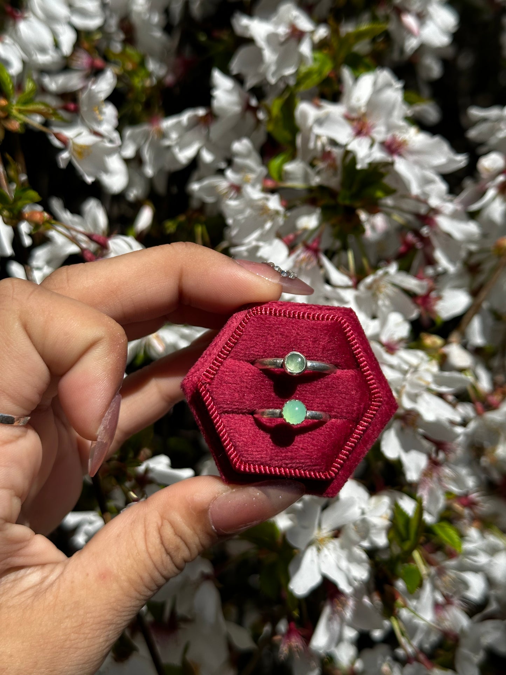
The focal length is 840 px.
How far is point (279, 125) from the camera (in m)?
0.268
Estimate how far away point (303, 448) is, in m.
0.198
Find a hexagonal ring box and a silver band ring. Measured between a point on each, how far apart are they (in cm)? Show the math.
Hexagonal ring box: at (270, 388), depth: about 20.1 cm
Silver band ring: at (295, 364), depth: about 19.0 cm
Gap in the image plane: about 0.8 cm
Depth gap = 20.1 - 19.0 = 1.1 cm
Total distance = sqrt(gap in the image plane^2 + depth gap^2) = sqrt(0.8^2 + 1.1^2) = 1.4 cm
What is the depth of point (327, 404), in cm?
20.1
